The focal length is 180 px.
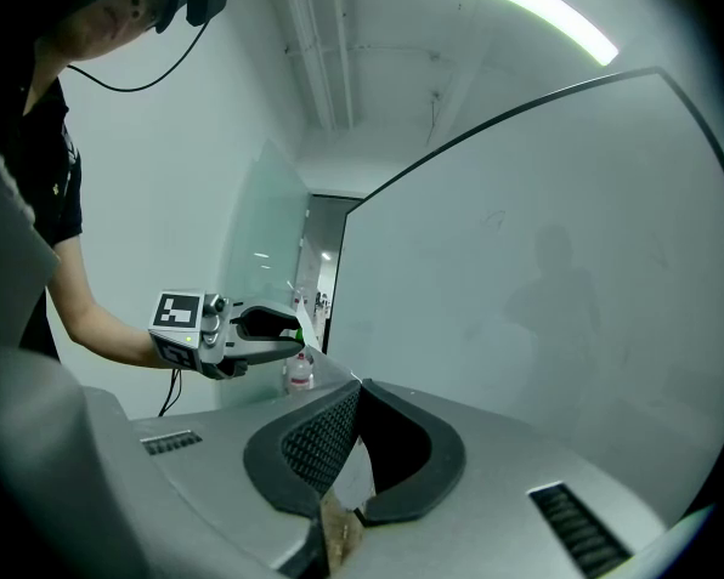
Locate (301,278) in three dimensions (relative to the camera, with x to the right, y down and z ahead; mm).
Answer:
(-656, -118, 1944)

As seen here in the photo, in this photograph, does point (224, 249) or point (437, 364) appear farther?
point (224, 249)

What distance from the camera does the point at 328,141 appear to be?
1.850m

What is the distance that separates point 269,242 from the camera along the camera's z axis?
4.680 ft

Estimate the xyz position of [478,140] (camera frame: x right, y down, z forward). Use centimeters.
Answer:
(25.8, -33.3, 29.8)

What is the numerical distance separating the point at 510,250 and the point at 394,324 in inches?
12.55

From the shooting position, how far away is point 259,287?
139.7 cm

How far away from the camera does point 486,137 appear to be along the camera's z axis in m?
0.279

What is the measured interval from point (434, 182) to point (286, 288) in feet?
5.359

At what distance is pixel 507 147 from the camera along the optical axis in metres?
0.244

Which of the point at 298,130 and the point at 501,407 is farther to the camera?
the point at 298,130

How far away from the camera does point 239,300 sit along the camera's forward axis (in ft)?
0.798

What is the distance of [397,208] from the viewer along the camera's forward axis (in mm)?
531

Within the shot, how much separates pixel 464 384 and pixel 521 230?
0.280 m

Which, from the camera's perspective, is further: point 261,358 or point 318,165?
point 318,165

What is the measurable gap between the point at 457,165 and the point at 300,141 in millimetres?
2261

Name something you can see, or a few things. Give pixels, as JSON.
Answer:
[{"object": "sheet", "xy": [345, 467]}]

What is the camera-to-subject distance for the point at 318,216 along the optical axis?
2004 millimetres
